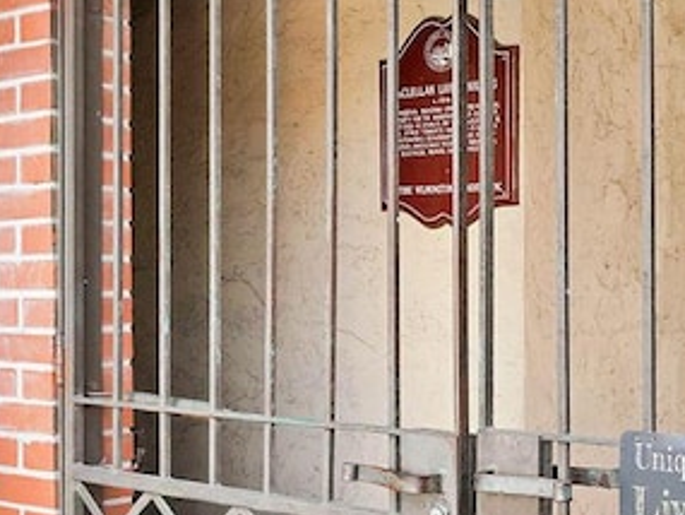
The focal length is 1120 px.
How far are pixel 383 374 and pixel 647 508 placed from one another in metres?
1.72

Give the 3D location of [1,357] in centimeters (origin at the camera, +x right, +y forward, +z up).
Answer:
(-74, 247, -22)

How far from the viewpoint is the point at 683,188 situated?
3671 mm

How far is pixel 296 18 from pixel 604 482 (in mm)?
2173

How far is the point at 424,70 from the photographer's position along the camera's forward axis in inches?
121

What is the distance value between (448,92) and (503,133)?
19cm

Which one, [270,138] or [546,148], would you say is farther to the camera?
[546,148]

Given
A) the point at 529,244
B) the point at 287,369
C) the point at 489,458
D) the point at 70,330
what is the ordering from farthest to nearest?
the point at 287,369, the point at 529,244, the point at 70,330, the point at 489,458

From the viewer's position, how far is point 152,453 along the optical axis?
3.55 meters

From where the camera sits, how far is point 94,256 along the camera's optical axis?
8.03 feet

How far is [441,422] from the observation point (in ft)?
10.1

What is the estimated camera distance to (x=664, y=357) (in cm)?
352

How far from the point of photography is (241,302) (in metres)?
3.60

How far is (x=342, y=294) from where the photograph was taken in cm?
333

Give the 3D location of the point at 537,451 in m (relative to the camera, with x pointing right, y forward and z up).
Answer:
(0.30, 1.69, -0.29)

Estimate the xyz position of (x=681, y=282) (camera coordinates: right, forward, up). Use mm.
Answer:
(1116, 3655, -83)

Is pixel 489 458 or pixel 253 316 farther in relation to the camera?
pixel 253 316

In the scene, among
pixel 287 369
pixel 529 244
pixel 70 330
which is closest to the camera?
pixel 70 330

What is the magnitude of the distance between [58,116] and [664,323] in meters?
2.04

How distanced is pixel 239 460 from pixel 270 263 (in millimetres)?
1738

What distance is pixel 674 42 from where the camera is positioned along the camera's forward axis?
3.64 m

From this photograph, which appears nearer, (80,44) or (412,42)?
(80,44)

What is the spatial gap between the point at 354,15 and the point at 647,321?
1.93 metres
